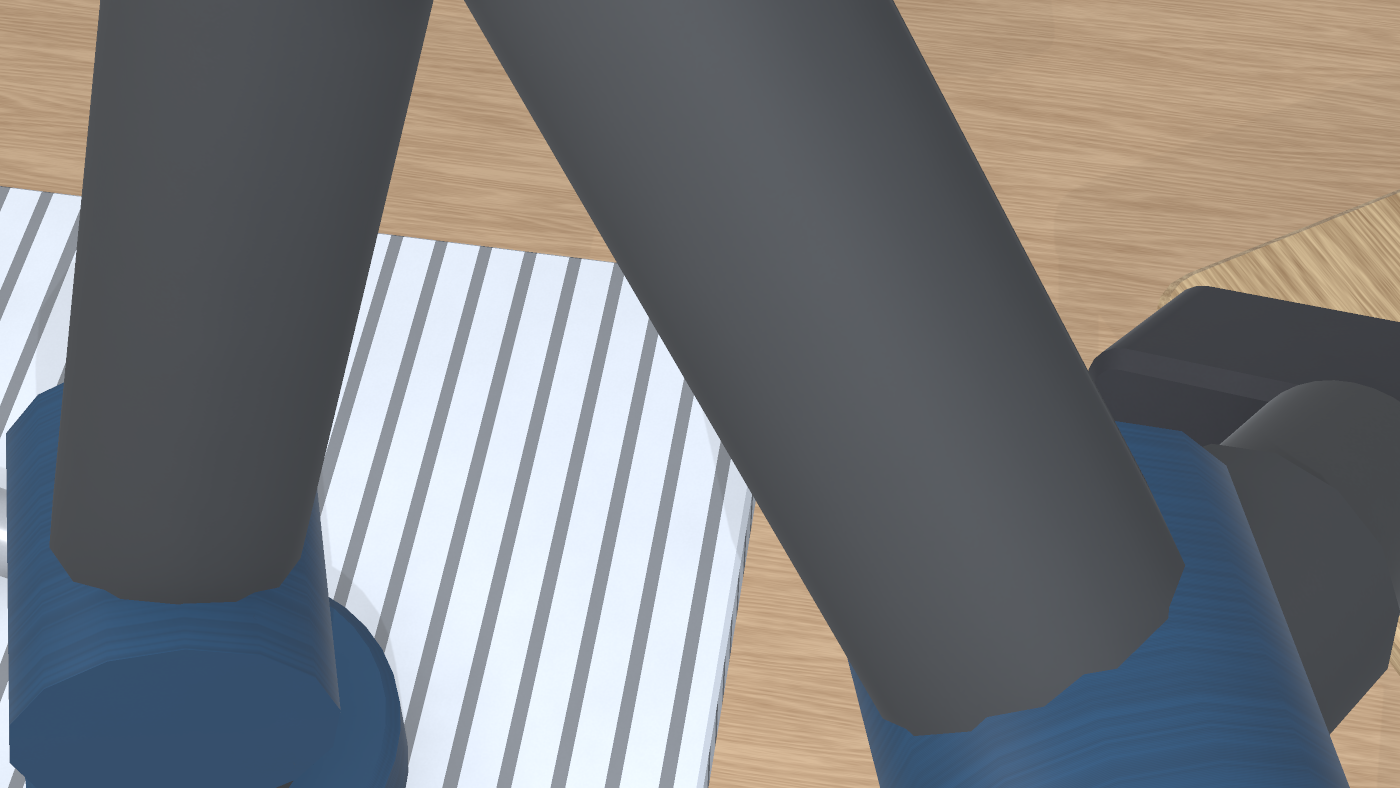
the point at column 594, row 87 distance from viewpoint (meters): 0.4
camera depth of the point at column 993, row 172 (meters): 2.1
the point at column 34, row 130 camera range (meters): 2.1
